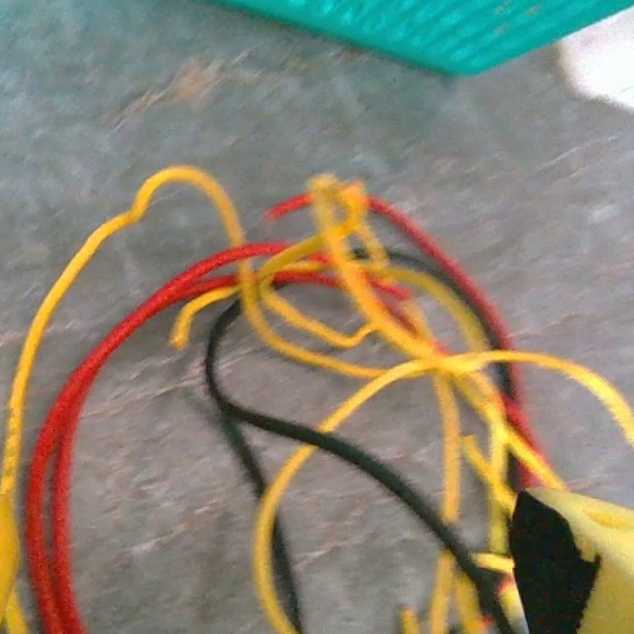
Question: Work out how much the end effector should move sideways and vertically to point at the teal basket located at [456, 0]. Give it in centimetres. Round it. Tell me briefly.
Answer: Roughly 6 centimetres right and 7 centimetres up.

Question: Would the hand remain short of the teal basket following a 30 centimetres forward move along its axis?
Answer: no

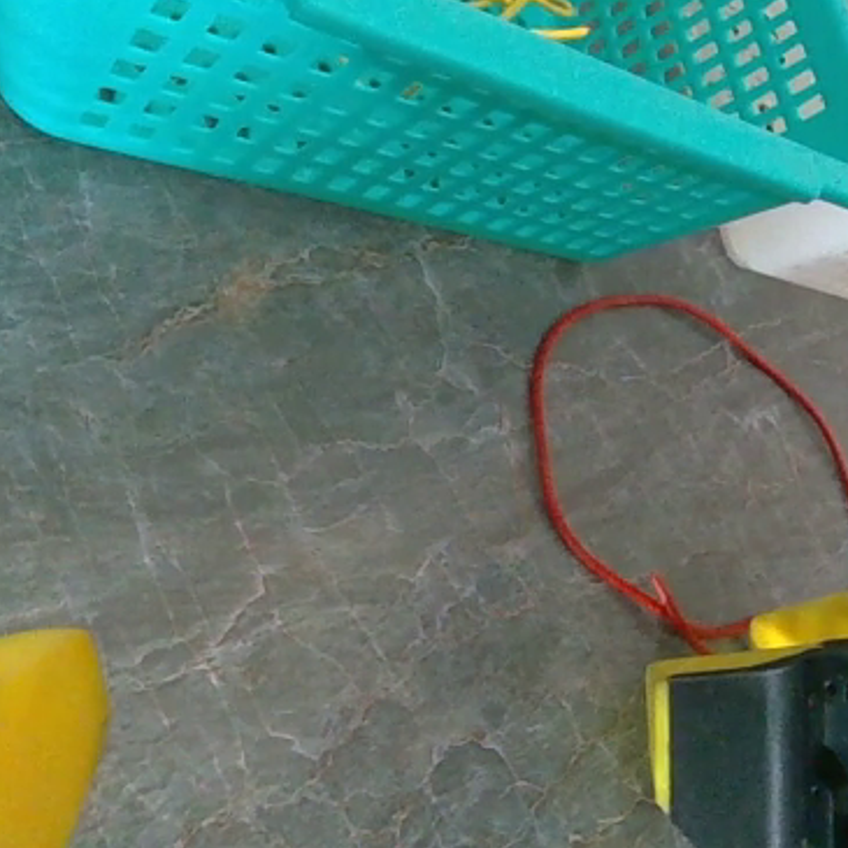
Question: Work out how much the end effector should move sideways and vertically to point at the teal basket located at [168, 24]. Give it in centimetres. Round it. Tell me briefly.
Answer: Roughly 7 centimetres left and 5 centimetres up.

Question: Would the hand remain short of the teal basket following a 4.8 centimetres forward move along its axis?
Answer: yes

